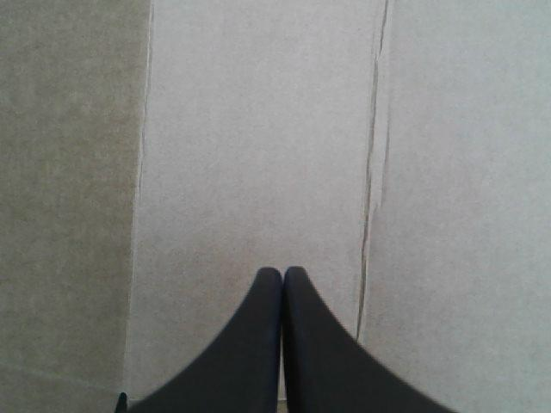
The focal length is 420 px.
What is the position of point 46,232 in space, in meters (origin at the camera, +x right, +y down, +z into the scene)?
(-0.106, 0.021, 0.198)

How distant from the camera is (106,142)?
0.638ft

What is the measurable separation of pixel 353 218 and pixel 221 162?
6.4 cm

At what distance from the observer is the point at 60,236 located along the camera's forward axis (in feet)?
0.647

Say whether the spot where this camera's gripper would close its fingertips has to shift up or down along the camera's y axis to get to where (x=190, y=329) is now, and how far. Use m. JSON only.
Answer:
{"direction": "down", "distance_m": 0.032}

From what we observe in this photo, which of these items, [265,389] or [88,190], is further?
[88,190]

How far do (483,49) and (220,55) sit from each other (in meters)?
0.114

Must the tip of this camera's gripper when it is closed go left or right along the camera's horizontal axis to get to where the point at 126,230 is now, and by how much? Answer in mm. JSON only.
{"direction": "left", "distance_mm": 68}

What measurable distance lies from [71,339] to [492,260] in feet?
0.626

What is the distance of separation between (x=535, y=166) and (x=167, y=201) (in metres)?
0.160

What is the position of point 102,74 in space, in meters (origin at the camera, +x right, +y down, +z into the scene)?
(-0.079, -0.051, 0.195)

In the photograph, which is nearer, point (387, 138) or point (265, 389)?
point (265, 389)

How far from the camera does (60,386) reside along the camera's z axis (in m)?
0.199

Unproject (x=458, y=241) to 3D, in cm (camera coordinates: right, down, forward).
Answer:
(7.9, 2.4, 18.4)

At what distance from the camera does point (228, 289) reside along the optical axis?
192 millimetres

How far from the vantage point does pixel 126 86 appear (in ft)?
0.637

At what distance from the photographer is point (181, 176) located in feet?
0.637

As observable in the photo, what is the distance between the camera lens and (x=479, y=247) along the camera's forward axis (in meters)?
0.183

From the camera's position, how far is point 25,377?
202 mm

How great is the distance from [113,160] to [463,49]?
162 mm

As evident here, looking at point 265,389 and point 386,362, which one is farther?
point 386,362

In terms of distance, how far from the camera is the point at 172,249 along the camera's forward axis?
19.4 cm

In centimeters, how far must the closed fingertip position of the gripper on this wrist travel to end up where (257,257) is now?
6.9

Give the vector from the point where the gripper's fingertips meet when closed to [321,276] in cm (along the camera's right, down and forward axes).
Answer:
(2.0, 0.8, 6.7)

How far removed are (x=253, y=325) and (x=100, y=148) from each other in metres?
0.139
